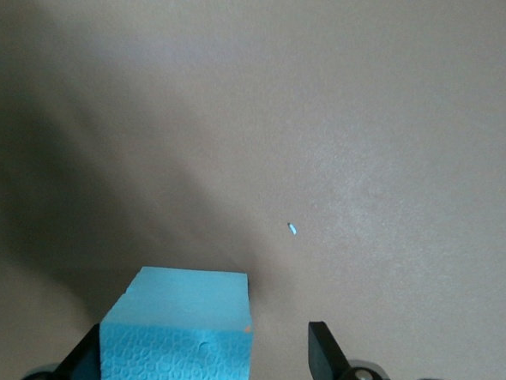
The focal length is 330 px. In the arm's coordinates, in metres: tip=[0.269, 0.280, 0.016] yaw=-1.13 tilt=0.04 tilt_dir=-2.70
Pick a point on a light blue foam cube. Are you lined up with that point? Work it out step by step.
Light blue foam cube: pixel (179, 351)
Where the gripper would land: (211, 328)
Gap right in the image ≈ -0.009 m
Gap up in the image ≈ 0.014 m, after correcting for the viewing angle (in raw pixels, the point is below the landing spot)
Image right, in the arm's axes = (cos(yaw), sin(yaw)) = (cos(-1.13), sin(-1.13)) = (0.427, -0.904)
Image up, in the arm's axes = (-sin(yaw), cos(yaw)) = (0.904, 0.427)
Move = gap right × image right + gap up × image up = -0.009 × (0.427, -0.904) + 0.014 × (0.904, 0.427) = (0.009, 0.014) m
New position = tip + move = (0.269, 0.280) + (0.009, 0.014) = (0.278, 0.294) m
Distance to move = √(0.009² + 0.014²) = 0.017 m
Lined up (within 0.02 m)? 0.017 < 0.02, so yes
